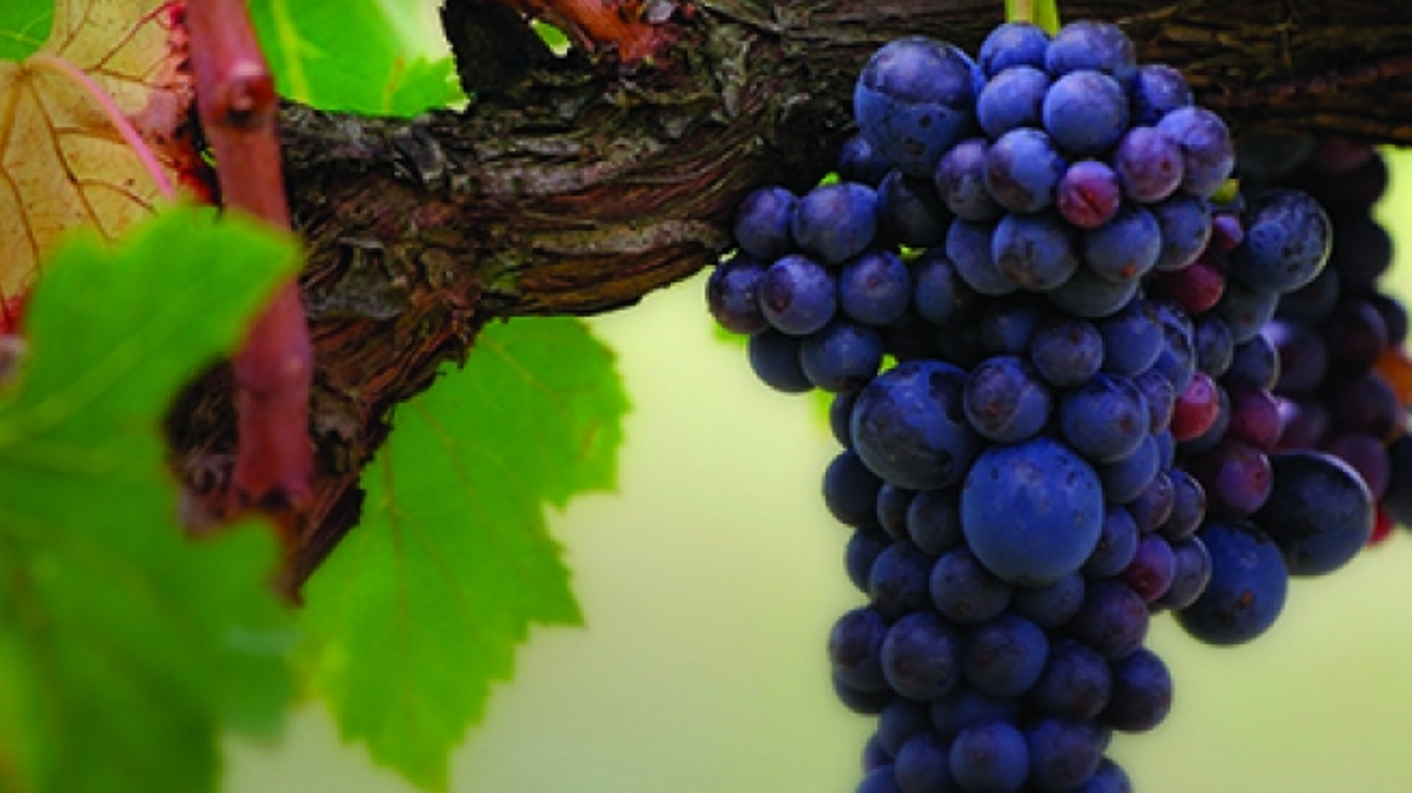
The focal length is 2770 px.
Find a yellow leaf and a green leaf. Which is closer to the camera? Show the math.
Yellow leaf: pixel (7, 119), depth ≈ 36.8 cm
Green leaf: pixel (460, 544), depth ≈ 44.2 cm
Depths: 36.8 < 44.2
Closer: yellow leaf
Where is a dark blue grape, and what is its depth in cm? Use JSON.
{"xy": [1031, 509], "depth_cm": 35.0}
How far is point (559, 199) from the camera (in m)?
0.371
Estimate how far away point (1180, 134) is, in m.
0.346
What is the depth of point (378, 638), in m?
0.437
